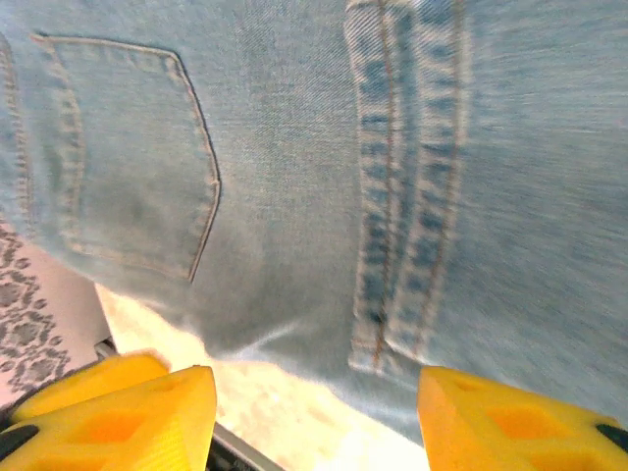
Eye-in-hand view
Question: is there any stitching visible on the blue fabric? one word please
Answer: yes

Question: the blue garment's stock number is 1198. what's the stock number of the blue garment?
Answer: the blue garment's stock number is 1198.

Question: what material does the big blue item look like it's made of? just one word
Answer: denim

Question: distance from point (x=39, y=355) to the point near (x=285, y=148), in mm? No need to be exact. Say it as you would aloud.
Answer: five hundred seven millimetres

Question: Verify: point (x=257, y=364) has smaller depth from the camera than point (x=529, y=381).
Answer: nope

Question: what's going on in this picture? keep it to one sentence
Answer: a close-up of a faded blue garment with a pocket and stitched seams, with yellow gripper fingers at the bottom and a bright surface and a patterned area behind.

